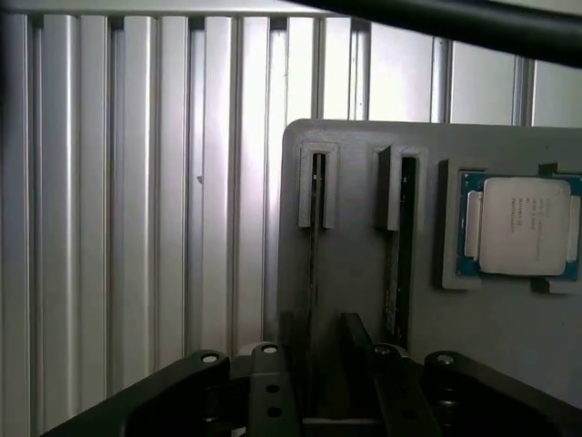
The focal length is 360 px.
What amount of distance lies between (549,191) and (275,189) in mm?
122

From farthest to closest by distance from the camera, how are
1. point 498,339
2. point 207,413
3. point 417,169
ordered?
point 498,339 > point 417,169 > point 207,413

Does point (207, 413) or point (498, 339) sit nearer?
point (207, 413)

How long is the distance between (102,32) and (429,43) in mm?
163

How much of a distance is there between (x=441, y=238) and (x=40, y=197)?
200 mm

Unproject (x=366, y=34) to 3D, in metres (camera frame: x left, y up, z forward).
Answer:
(-0.038, 0.094, 0.177)

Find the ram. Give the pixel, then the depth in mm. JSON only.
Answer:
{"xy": [315, 237], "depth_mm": 146}

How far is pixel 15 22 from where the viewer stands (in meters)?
0.178

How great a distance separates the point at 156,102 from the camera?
0.180m

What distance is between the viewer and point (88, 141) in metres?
0.181

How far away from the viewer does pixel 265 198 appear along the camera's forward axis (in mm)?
180

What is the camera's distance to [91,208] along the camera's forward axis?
0.182m

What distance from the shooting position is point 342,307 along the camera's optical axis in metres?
0.170

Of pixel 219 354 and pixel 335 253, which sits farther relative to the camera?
pixel 335 253

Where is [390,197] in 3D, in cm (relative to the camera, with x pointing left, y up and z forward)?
(-4.1, 1.0, 14.7)

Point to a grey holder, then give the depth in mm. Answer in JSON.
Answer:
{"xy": [350, 273], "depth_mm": 170}

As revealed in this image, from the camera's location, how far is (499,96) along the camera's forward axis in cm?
17.3

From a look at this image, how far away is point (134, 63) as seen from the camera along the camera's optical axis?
17.8 cm

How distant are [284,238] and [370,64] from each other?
0.313 ft

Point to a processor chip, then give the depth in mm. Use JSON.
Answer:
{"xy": [518, 225], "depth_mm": 153}
